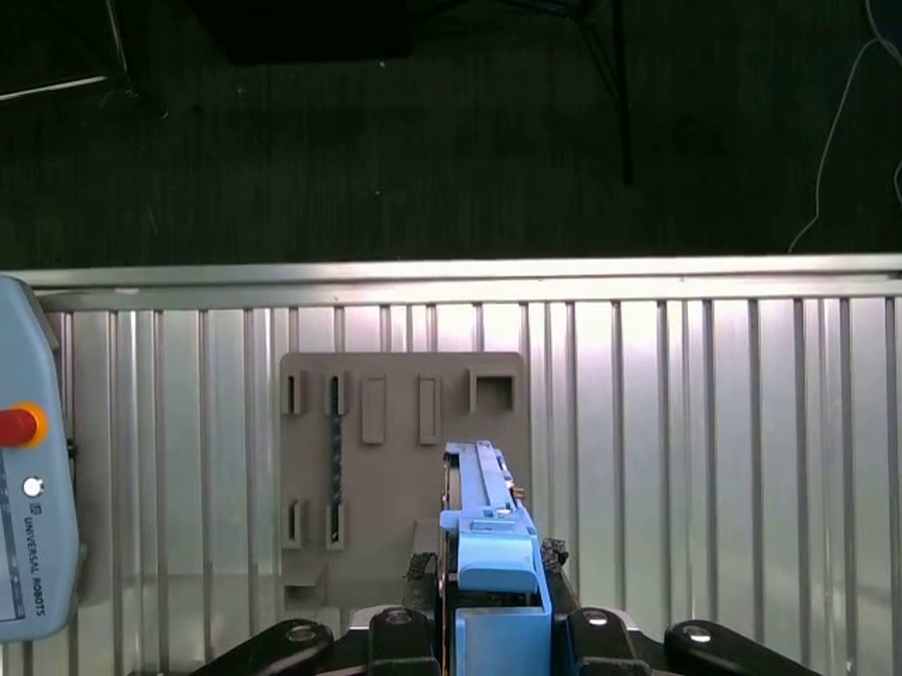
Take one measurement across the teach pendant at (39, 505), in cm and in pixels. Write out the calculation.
True size ≈ 26.6 cm
Edge pixels: (39, 307), (39, 638)
Size in pixels = 638 - 307 = 331 px
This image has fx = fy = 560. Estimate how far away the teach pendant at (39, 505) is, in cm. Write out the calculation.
Depth = focal length * true size / size in pixels = 560 * 26.6 / 331 = 45.0 cm
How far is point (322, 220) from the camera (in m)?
1.29
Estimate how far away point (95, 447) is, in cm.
47.9
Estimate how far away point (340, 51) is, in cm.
127.8
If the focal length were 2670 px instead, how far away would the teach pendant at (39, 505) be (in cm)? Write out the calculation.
Depth = focal length * true size / size in pixels = 2670 * 26.6 / 331 = 214.6 cm
